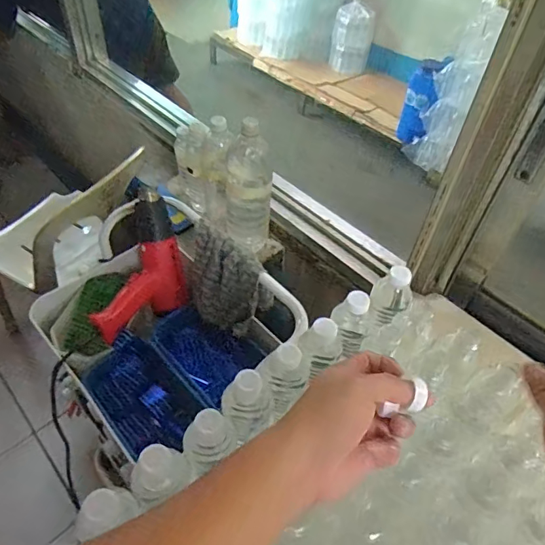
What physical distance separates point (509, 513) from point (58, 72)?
181.4 cm

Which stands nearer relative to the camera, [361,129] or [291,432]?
[291,432]

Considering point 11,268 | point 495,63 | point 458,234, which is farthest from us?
point 11,268

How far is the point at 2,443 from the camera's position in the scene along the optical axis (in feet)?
4.216

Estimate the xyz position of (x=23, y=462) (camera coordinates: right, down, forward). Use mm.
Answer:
(-686, 525, 1251)

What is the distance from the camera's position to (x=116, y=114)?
1627mm

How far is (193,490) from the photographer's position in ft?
0.995

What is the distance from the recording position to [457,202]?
0.646 metres

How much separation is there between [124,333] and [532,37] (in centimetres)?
70.0

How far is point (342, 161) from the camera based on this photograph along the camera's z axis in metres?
2.748

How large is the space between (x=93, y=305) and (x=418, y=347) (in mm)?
613

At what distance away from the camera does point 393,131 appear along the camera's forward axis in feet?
7.730

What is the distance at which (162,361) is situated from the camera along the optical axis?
0.790 meters

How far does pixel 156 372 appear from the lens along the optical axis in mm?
784

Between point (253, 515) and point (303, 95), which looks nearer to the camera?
point (253, 515)

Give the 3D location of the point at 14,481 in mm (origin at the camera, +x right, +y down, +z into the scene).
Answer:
(-696, 565, 1226)

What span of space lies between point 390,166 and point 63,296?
6.864ft

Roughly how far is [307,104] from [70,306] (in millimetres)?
2252

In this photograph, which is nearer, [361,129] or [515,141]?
[515,141]

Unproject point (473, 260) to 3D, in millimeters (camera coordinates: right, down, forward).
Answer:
(328, -20, 741)

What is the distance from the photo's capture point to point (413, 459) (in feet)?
1.456

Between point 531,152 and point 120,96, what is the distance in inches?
49.09

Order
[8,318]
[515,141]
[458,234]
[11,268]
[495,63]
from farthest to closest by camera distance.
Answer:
[8,318] > [11,268] > [458,234] > [515,141] > [495,63]
